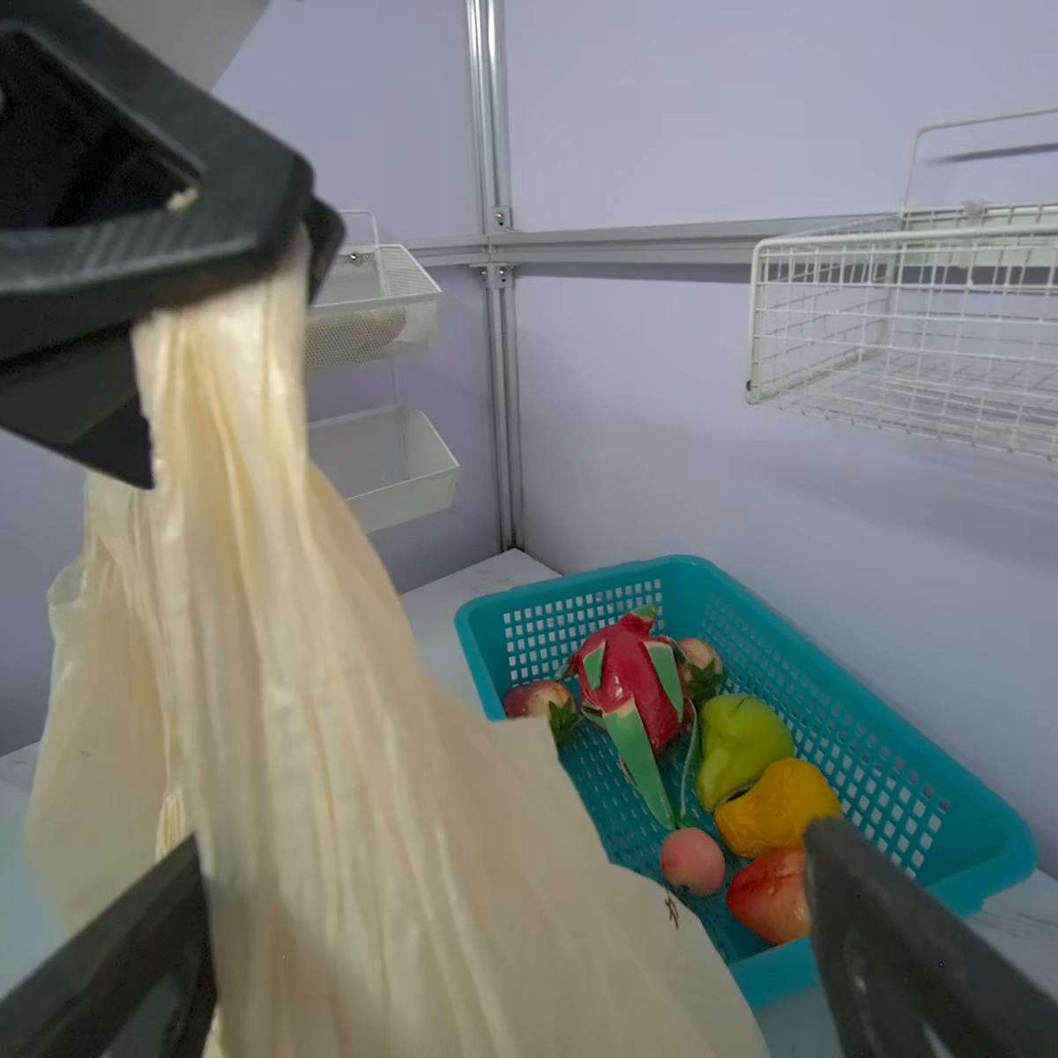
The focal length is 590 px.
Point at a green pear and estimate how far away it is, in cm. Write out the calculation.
Pixel: (739, 746)
Opposite edges: (698, 764), (776, 714)
Apparent size = √((776 - 698)² + (764 - 714)²) = 93 px
Physical size ≈ 7.0 cm
Distance = focal length × physical size / apparent size = 590 × 7.0 / 93 = 44.4 cm
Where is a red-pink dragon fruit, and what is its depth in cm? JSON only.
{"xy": [629, 677], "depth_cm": 48.4}
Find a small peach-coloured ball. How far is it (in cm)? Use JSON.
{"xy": [692, 860], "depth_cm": 39.4}
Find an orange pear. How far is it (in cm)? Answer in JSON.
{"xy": [774, 805], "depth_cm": 40.6}
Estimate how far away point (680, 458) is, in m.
0.619
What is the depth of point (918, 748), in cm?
37.6
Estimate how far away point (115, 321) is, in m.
0.084
